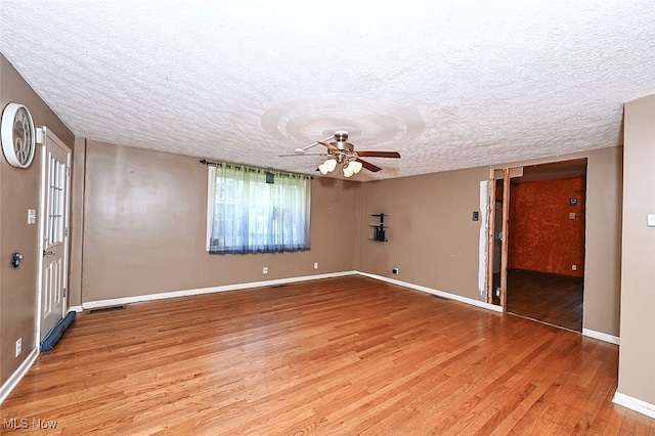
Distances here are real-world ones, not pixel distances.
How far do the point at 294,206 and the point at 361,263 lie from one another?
2.33 m

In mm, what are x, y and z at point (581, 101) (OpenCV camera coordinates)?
(1989, -909, 2148)

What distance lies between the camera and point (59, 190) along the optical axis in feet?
10.2

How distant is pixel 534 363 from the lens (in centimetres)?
267

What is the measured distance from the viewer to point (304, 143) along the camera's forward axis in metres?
3.46

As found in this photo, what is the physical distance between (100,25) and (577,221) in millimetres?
8712

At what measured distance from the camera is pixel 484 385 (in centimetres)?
229

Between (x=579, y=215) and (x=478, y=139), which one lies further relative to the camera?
(x=579, y=215)

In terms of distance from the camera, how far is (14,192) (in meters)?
2.04

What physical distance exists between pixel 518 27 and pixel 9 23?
263 centimetres

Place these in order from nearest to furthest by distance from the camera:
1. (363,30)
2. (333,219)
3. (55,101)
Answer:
(363,30) < (55,101) < (333,219)

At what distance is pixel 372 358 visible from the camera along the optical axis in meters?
2.69

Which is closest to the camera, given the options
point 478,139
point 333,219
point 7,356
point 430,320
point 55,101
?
point 7,356

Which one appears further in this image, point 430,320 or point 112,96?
point 430,320

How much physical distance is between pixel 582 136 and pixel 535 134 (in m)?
0.53

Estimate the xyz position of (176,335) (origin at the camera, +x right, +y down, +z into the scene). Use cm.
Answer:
(-169, 131, 307)

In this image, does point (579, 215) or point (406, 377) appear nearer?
point (406, 377)

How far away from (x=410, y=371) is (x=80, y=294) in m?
4.30

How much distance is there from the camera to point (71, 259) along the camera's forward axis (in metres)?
3.61

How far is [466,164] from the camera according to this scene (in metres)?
4.48

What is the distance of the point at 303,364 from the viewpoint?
2.53 meters

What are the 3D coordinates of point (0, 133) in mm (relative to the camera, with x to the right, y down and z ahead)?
(-2181, -563, 1832)

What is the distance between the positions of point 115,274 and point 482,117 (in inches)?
200
